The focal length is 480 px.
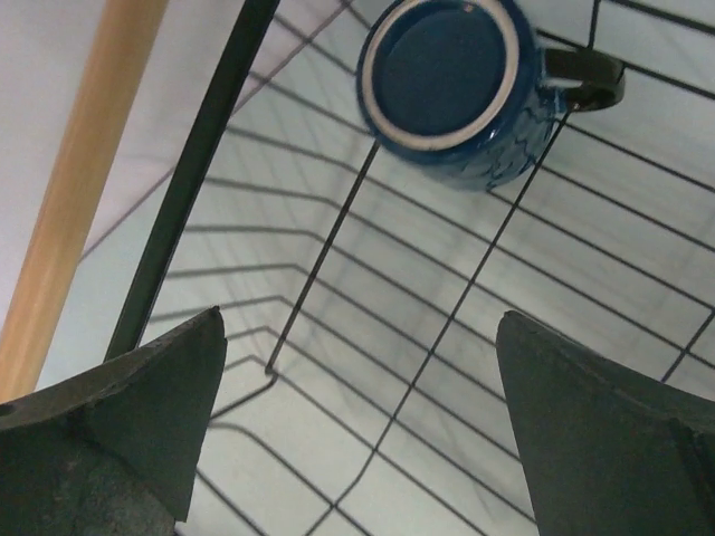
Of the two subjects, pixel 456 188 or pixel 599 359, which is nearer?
pixel 599 359

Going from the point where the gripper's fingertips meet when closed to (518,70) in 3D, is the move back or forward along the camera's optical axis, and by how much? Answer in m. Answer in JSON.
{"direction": "forward", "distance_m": 0.048}

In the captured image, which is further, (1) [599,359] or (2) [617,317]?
(2) [617,317]

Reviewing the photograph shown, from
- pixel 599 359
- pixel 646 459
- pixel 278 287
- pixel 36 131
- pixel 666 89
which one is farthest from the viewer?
pixel 278 287

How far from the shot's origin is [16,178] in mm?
339

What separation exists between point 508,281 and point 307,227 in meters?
0.153

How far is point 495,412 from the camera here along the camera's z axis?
310 millimetres

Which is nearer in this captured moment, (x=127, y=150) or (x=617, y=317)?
(x=617, y=317)

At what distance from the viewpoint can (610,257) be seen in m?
0.281

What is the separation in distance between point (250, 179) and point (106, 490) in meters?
0.332

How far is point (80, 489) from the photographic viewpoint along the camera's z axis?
2.92 inches

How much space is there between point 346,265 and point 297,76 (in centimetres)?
15.1

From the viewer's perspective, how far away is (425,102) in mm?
214

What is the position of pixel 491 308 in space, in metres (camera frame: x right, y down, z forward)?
(0.086, 0.026, 0.310)

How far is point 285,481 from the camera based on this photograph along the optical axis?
0.383 metres

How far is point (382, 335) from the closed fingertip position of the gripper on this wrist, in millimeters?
196

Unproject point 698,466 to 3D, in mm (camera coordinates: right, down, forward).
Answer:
(44, 25, 60)

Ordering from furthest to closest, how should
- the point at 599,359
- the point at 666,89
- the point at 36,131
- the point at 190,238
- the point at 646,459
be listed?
1. the point at 190,238
2. the point at 36,131
3. the point at 666,89
4. the point at 599,359
5. the point at 646,459

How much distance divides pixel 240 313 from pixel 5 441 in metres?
0.342

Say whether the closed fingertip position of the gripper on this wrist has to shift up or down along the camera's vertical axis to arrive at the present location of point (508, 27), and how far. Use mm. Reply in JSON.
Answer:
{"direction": "up", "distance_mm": 116}

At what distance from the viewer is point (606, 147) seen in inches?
11.09

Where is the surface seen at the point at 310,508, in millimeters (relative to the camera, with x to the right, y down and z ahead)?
(-37, 188, 374)

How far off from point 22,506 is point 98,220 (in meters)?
0.436

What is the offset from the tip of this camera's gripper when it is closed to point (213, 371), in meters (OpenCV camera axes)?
(-0.042, 0.013, -0.010)

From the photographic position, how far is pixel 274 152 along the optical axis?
15.01 inches

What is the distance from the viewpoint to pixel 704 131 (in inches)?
10.21

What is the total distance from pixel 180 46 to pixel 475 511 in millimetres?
371
